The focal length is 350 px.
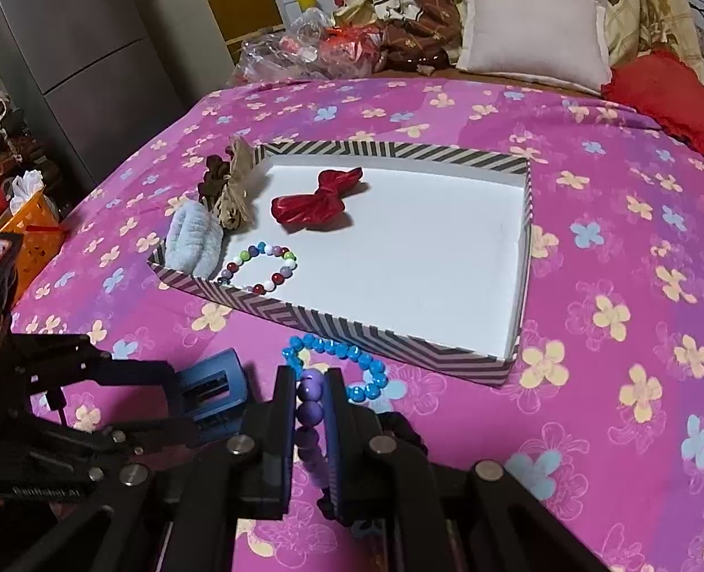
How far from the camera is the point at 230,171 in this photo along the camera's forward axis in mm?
356

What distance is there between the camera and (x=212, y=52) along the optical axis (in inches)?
50.30

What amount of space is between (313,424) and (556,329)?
19.4 centimetres

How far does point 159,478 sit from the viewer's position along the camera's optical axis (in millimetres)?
62

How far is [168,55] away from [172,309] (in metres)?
1.793

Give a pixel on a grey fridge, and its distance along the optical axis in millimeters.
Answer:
[76, 44], 724 millimeters

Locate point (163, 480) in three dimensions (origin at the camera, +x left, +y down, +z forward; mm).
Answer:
(43, 46, 62)

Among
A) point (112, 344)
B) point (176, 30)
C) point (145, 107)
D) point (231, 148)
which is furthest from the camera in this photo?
point (176, 30)

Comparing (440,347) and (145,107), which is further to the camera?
(145,107)

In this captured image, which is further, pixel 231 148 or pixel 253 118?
pixel 253 118

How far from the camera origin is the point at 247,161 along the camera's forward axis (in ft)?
1.216

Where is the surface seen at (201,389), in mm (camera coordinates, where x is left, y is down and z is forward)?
(106, 75, 222)

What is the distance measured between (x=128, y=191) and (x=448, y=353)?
0.639 m

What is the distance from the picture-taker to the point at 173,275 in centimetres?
28.8

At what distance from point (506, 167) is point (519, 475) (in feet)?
0.914

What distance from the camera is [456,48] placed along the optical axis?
2.349ft

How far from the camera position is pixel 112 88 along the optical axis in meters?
0.943

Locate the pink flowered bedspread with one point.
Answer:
(628, 354)

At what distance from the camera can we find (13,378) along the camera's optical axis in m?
0.114
